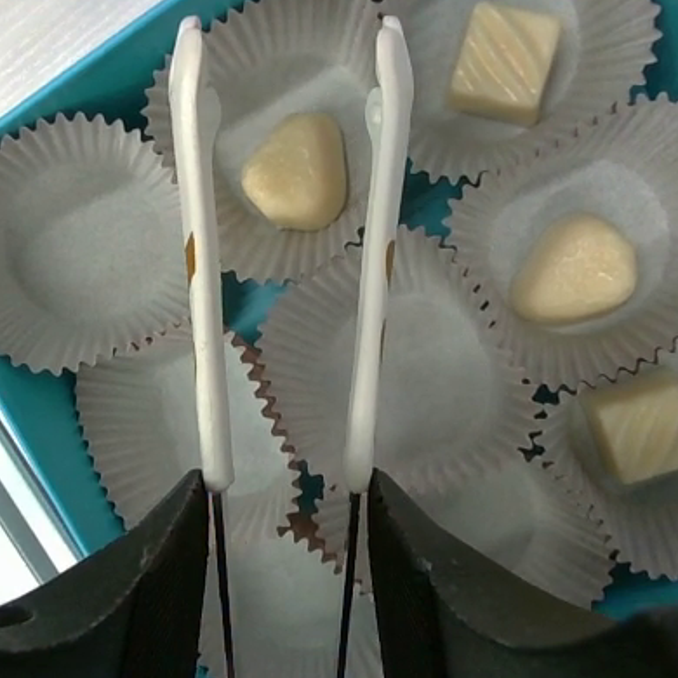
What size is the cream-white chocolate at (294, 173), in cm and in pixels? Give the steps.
True size ≈ 3.1 cm
Edges: (294, 115), (294, 228)
Apparent size = 228 − 115 = 113 px
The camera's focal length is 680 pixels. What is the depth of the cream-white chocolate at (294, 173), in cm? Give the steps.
Distance = focal length × true size / apparent size = 680 × 3.1 / 113 = 18.7 cm
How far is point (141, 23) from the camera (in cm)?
14.9
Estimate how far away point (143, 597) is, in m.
0.084
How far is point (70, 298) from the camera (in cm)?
21.1
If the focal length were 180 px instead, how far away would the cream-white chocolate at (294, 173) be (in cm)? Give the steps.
Distance = focal length × true size / apparent size = 180 × 3.1 / 113 = 4.9 cm
